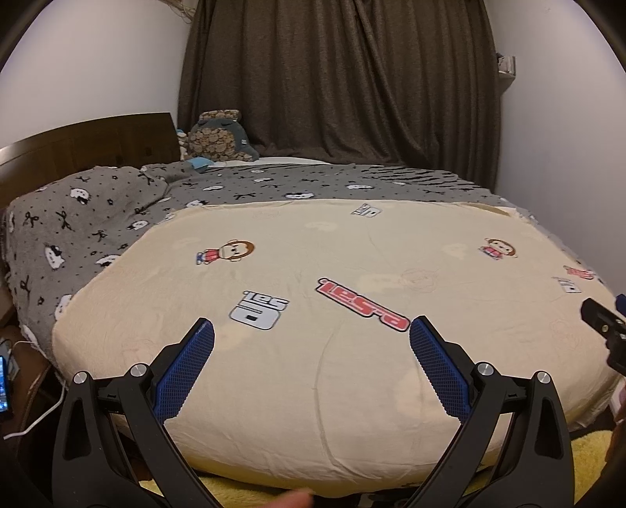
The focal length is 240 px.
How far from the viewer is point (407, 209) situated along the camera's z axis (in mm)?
625

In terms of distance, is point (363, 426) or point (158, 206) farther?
point (158, 206)

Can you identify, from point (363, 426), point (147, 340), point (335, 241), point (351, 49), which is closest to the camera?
point (363, 426)

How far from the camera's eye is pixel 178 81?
1.341m

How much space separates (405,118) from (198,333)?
1.814 meters

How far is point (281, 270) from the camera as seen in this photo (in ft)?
1.274

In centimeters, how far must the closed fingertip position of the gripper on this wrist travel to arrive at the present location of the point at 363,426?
13.6

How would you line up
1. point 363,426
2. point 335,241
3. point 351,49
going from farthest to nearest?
point 351,49 > point 335,241 > point 363,426

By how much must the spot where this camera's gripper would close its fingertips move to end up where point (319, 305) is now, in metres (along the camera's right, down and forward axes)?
(0.008, 0.035, 0.177)

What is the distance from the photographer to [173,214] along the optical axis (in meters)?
0.639

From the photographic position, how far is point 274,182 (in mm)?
931

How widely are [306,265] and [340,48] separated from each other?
1654mm

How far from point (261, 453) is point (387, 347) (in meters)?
0.174

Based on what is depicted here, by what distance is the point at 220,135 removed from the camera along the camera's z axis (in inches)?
58.39

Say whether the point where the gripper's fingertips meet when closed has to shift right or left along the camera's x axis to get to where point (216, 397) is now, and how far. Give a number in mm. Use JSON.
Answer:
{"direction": "left", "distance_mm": 96}

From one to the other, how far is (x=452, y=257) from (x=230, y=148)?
161.7 centimetres

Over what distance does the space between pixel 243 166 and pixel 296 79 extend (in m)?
0.742

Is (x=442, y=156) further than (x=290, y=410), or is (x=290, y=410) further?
(x=442, y=156)

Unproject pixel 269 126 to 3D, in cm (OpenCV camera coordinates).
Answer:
(-32.5, -92.9, 158.3)

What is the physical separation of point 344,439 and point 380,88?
1.769m

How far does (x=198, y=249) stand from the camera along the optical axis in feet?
1.529

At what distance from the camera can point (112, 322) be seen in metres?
0.258

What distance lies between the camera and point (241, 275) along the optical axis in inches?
14.93

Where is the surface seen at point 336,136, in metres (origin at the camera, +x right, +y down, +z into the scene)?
(0.154, -0.781, 1.498)

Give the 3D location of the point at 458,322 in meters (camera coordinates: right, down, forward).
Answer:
(0.188, 0.092, 0.263)

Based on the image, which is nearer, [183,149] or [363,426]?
[363,426]

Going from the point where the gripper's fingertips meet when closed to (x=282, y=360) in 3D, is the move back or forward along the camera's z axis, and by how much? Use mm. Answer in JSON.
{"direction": "forward", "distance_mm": 103}
